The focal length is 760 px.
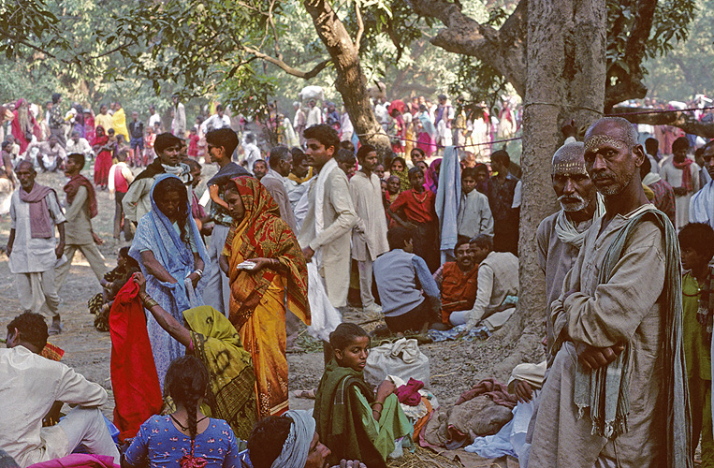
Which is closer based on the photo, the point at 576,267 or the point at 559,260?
the point at 576,267

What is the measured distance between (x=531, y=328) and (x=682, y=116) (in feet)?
15.5

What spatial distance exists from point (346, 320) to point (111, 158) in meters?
13.4

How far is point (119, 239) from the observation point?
1479 centimetres

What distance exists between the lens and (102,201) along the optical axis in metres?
19.3

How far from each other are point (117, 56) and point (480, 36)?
92.7ft

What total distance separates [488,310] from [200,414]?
4.43 meters

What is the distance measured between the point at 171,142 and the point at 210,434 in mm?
3549

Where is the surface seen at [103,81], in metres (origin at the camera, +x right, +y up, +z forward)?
(-11.20, 6.71, 33.38)

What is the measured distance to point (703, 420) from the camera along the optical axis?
411 cm

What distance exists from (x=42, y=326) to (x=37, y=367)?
2.27 feet

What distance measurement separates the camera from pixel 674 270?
251cm

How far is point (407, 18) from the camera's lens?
12.1 m

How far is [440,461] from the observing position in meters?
4.65

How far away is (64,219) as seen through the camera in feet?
26.9

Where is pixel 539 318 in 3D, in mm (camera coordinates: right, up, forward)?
(1453, -674, 6020)

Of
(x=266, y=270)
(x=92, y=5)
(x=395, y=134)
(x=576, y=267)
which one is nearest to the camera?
(x=576, y=267)

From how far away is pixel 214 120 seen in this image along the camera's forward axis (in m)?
21.1

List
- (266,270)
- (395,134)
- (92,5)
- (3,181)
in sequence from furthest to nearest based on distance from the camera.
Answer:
(92,5), (395,134), (3,181), (266,270)

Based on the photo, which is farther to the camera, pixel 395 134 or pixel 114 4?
pixel 114 4

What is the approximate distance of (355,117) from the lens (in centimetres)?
1159

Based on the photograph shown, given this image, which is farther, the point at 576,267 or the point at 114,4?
the point at 114,4

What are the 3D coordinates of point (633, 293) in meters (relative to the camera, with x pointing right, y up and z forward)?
(0.89, -0.19, 2.43)
